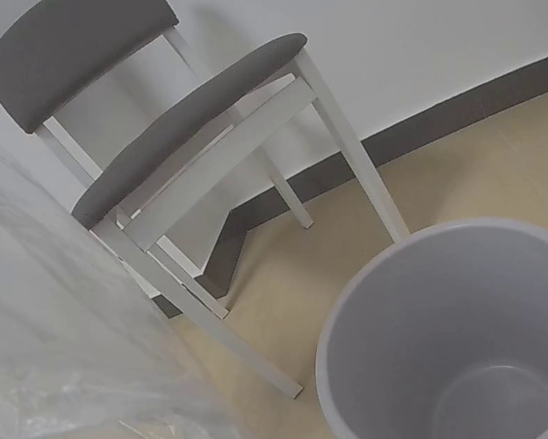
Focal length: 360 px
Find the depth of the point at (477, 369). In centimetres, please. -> About 39 centimetres.
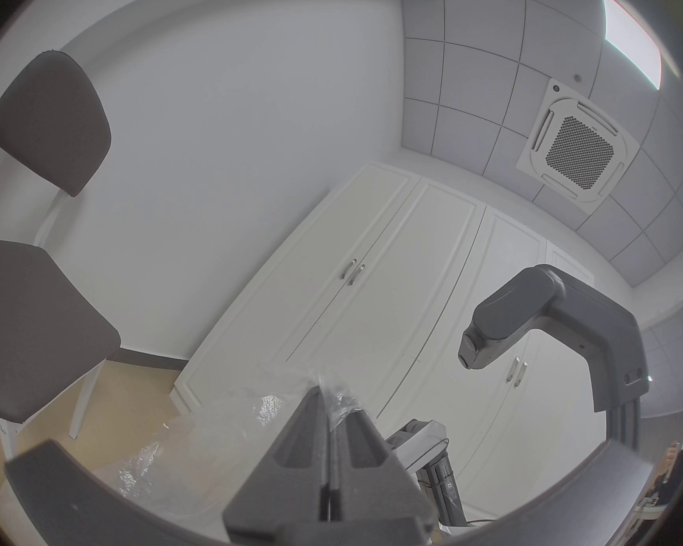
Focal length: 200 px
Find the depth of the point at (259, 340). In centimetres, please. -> About 79 centimetres.
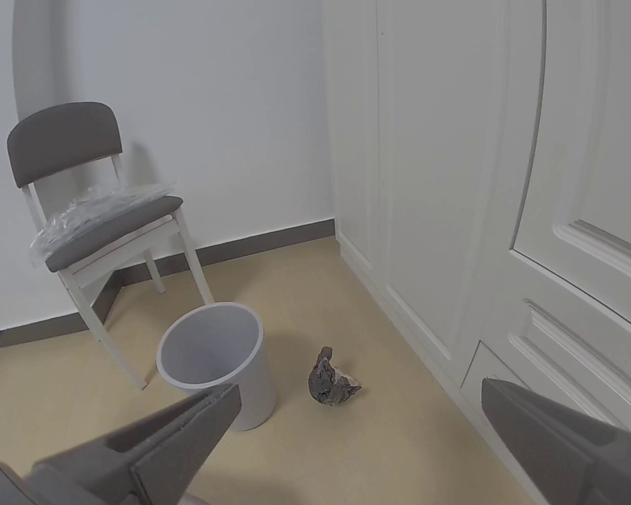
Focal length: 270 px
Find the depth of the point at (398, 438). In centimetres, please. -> About 50 centimetres.
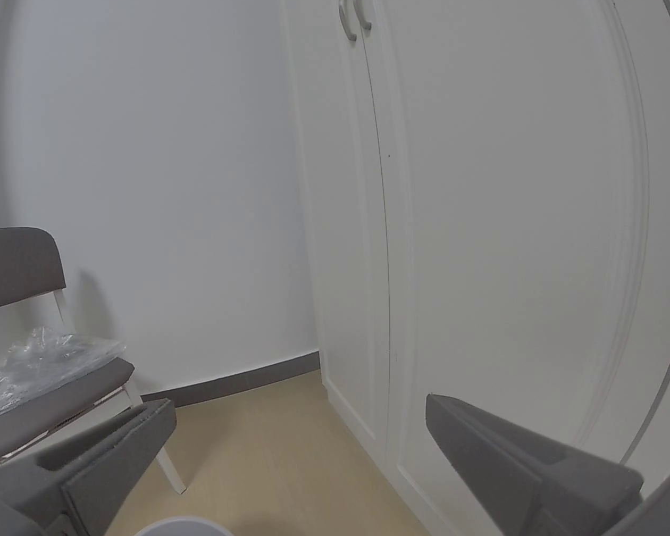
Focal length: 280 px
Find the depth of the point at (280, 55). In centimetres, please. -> About 85 centimetres.
